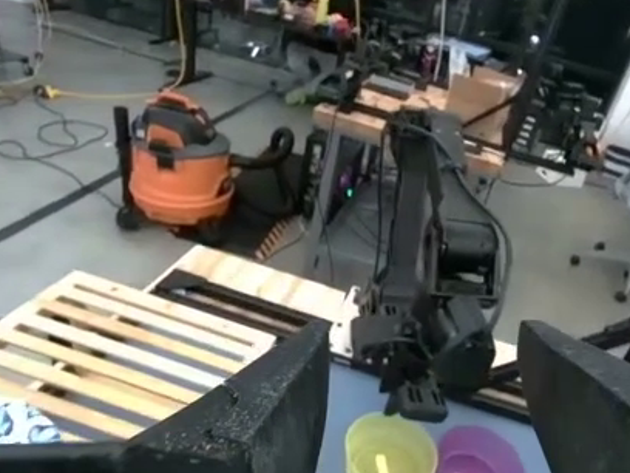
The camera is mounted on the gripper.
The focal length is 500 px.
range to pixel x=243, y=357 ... 549mm
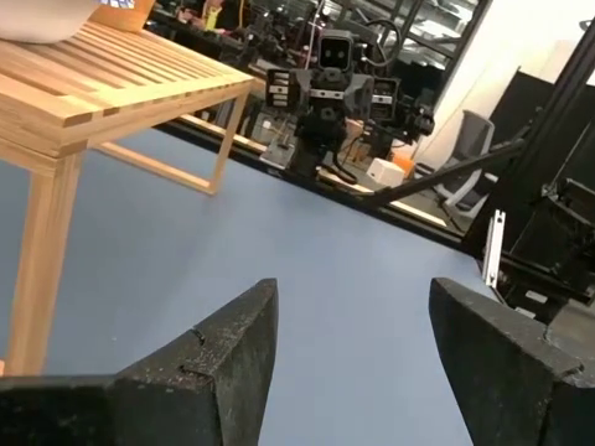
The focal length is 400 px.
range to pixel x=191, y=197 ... 556mm
